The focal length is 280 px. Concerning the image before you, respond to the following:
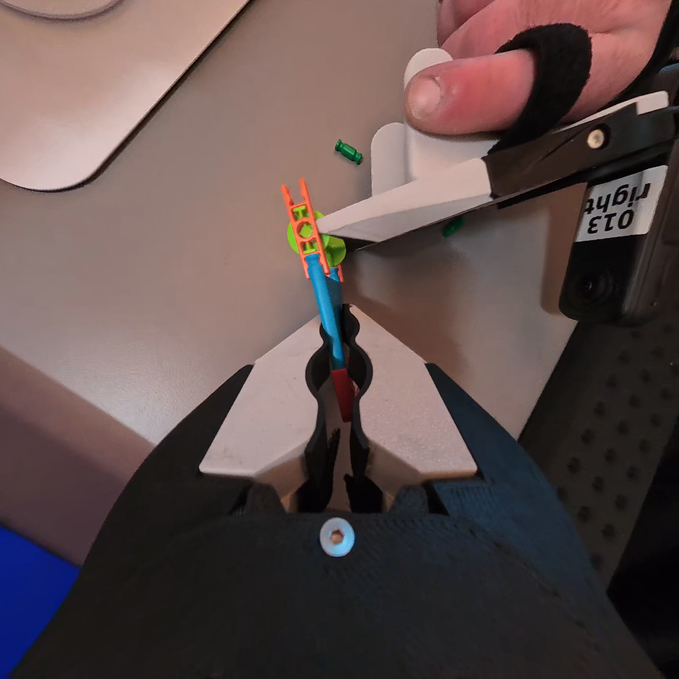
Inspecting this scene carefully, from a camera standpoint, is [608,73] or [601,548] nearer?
[608,73]

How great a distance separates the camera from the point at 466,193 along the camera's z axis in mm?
104

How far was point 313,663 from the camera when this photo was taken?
0.122 feet

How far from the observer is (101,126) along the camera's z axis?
0.150 metres

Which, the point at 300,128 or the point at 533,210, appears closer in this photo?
the point at 300,128

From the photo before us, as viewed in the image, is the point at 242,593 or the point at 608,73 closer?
the point at 242,593

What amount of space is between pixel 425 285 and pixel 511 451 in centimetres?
14.1

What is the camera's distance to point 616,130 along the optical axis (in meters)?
0.096

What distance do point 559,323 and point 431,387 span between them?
193 mm

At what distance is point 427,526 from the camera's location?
0.051 metres

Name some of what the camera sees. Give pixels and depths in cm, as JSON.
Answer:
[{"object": "red connector", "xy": [343, 393], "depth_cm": 12.1}, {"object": "grey table", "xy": [147, 275], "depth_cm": 15.5}, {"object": "blue panel", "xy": [327, 294], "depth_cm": 11.2}, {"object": "pale mat", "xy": [73, 110], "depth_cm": 14.7}, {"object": "black perforated board", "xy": [606, 441], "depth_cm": 19.4}]

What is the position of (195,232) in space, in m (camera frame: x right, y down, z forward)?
(-0.082, -0.061, 0.161)

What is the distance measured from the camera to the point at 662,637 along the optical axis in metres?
0.190

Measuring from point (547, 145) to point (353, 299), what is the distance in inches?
4.40

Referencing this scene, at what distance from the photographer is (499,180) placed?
0.333 ft

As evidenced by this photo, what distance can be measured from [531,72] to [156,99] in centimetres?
18.1

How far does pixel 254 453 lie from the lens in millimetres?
67

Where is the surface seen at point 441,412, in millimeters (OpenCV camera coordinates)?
(28, 20, 77)
